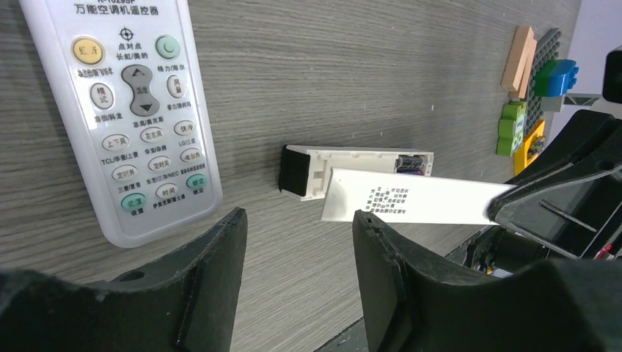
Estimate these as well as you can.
The camera sees the spot at (x=606, y=236) at a depth of 21 cm.
When the spot at (x=216, y=173) and the spot at (x=232, y=288) are compared by camera distance, the farther is the spot at (x=216, y=173).
From the spot at (x=368, y=205) to the spot at (x=426, y=39) it is 18 cm.
The distance separating the spot at (x=112, y=108) and the spot at (x=232, y=288) is roughly 7 cm.
Measured from the camera, the spot at (x=426, y=39) is 27 cm away.
Out of the spot at (x=463, y=39) and the spot at (x=368, y=205), closest to the camera is the spot at (x=368, y=205).
The distance from the camera to the spot at (x=112, y=108) is 11 cm.
The distance of the spot at (x=606, y=236) from the spot at (x=216, y=173) is about 25 cm.
